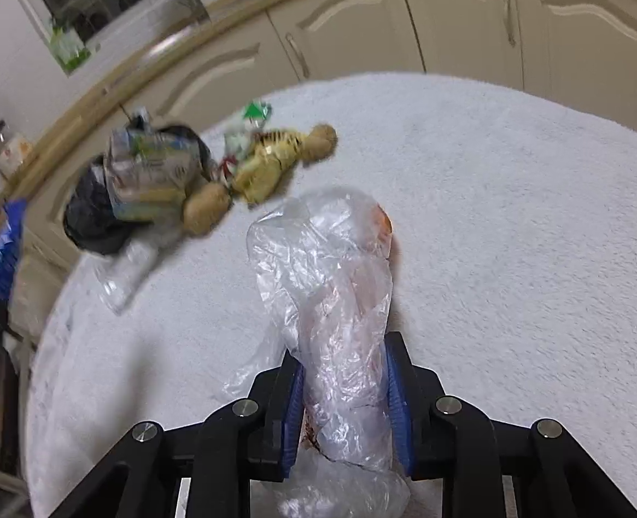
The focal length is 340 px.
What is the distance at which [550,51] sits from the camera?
49.1 cm

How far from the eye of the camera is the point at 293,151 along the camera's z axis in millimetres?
229

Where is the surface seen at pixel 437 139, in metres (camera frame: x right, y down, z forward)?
(0.074, -0.076, 0.195)

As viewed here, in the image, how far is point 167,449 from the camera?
69 millimetres

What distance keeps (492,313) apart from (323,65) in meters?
0.86

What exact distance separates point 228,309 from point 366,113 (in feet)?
0.57

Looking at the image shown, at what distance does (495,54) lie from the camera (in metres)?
0.64

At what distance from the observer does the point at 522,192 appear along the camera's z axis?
147 mm

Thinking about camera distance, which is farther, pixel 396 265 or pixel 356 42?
pixel 356 42

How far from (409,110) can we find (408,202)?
0.308ft

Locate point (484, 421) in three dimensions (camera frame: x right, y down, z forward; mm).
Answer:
(40, 40, 68)

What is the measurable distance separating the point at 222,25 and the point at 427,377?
2.669 ft

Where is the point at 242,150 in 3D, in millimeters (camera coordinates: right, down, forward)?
(-56, -78, 232)

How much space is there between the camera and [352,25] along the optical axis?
743 millimetres

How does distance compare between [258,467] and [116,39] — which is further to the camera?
[116,39]

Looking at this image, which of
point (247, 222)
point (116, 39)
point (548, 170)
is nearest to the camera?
point (548, 170)

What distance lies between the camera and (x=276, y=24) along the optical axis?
0.67 metres

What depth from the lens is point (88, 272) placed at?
0.29 metres

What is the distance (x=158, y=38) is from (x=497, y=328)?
1.33 m

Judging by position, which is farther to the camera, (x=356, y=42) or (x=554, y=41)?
(x=356, y=42)

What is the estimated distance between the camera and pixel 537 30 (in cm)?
47.9

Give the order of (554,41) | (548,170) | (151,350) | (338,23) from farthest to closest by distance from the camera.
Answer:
(338,23)
(554,41)
(151,350)
(548,170)

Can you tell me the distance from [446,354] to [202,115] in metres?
0.80
